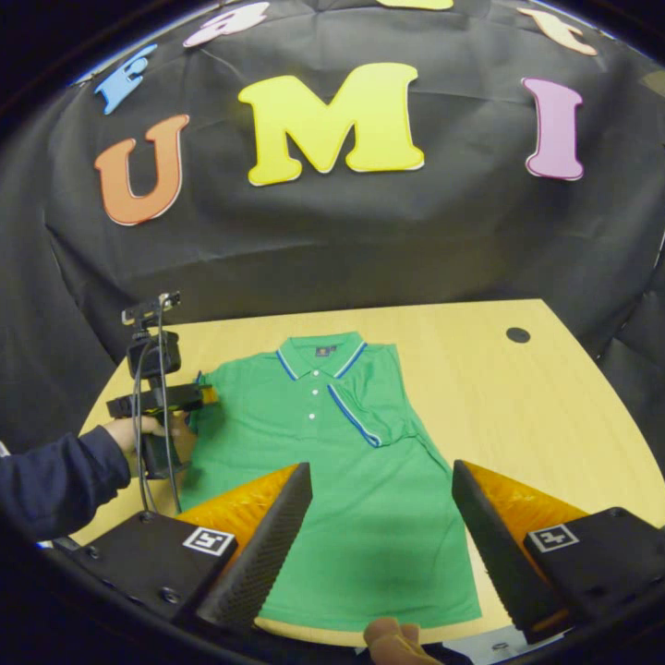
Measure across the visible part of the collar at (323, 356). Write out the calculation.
True size ~ 16.5 cm
Edges: (279, 361), (361, 353)
Size in the image = sqrt((361 - 279)**2 + (361 - 353)**2) = 82 px
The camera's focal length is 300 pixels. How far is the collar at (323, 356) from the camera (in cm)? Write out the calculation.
Distance = focal length * true size / size in the image = 300 * 16.5 / 82 = 60.4 cm
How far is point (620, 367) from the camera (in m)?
0.779
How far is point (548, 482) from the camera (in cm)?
31.5
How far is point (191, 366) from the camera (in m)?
0.548
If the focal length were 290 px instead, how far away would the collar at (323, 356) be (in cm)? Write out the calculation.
Distance = focal length * true size / size in the image = 290 * 16.5 / 82 = 58.4 cm
